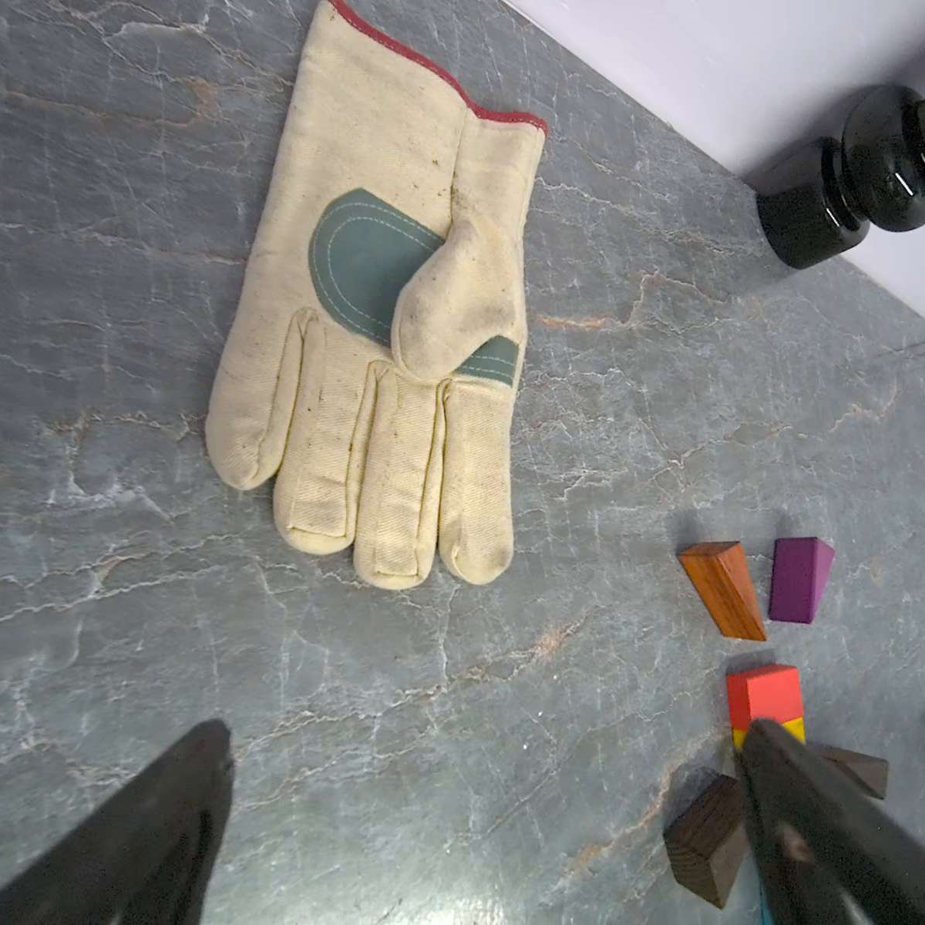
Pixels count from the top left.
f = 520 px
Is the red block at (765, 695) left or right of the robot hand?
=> right
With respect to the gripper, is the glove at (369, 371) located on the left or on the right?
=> left
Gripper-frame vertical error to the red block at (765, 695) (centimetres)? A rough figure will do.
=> 19 down
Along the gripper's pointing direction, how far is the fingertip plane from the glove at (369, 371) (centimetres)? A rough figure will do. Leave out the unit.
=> 16
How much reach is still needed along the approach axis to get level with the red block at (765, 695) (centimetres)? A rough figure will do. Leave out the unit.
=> 17
